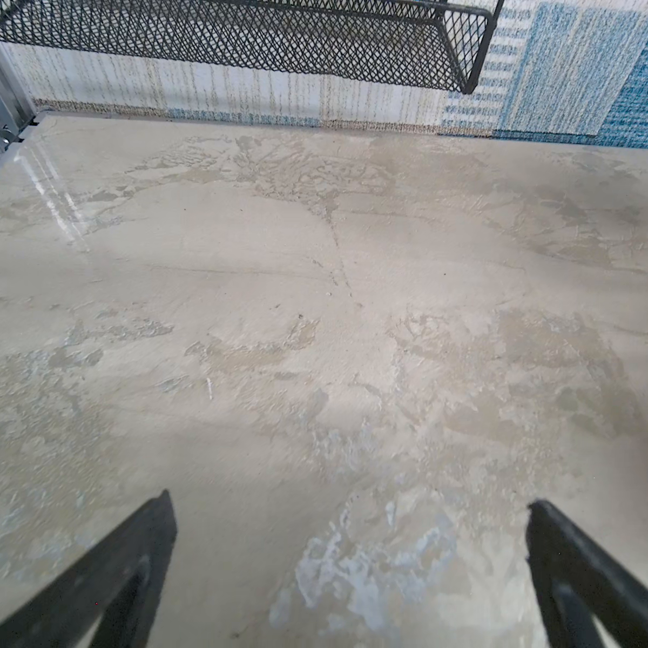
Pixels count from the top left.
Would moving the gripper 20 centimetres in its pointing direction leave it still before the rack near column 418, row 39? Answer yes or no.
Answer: Yes.
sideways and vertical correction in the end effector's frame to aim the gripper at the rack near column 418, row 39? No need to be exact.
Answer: The gripper should go 7 centimetres right and 15 centimetres up.
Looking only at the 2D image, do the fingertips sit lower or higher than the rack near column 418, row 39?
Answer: The fingertips are lower in the 2D image.
